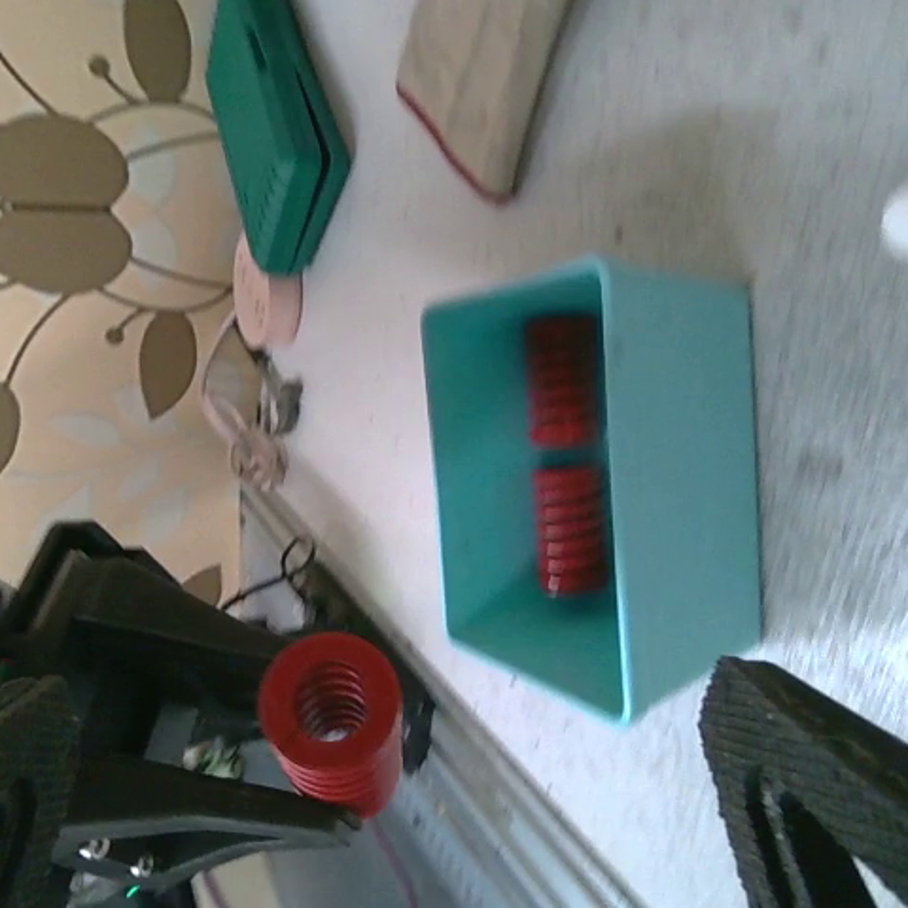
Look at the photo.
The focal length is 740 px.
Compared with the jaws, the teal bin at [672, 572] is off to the right.
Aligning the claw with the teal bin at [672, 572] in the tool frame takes 9.2cm to the right and 6.5cm down.
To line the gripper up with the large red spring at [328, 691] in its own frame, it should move 1.1cm to the left and 5.4cm down.
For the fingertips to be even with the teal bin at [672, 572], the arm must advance 11.9cm.
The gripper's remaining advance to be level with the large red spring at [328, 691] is 5.6cm.
